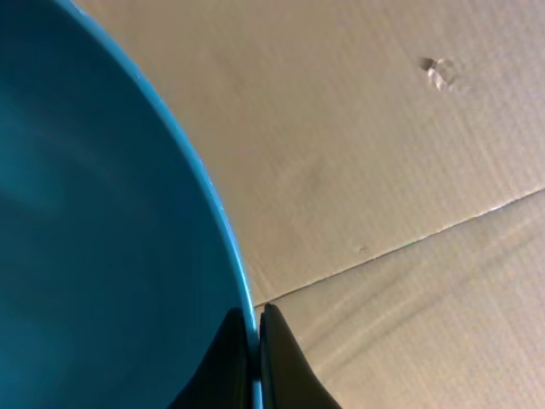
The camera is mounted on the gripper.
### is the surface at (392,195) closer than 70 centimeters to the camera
Yes.

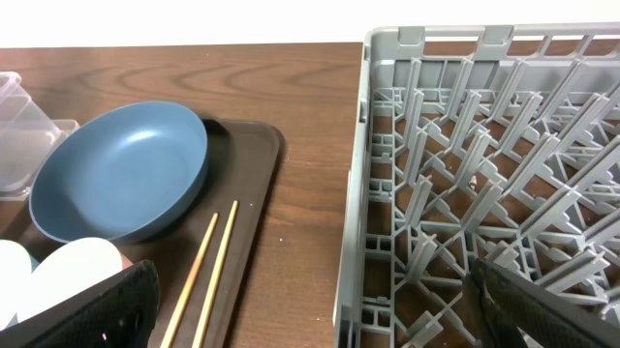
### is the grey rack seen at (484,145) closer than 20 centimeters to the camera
No.

